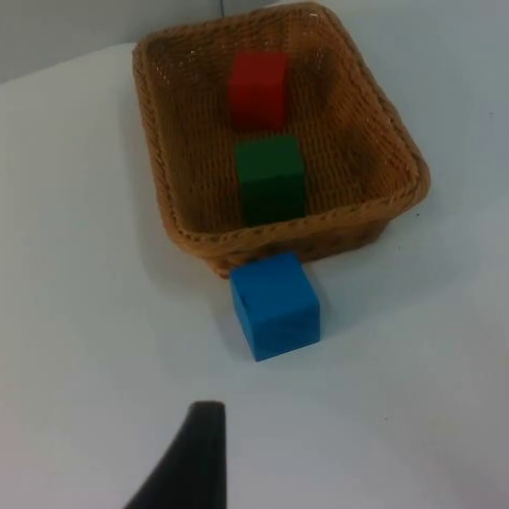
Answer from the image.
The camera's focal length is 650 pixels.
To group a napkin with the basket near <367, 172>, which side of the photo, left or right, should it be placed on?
Right.
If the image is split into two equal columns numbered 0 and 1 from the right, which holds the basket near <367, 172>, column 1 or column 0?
Column 0.
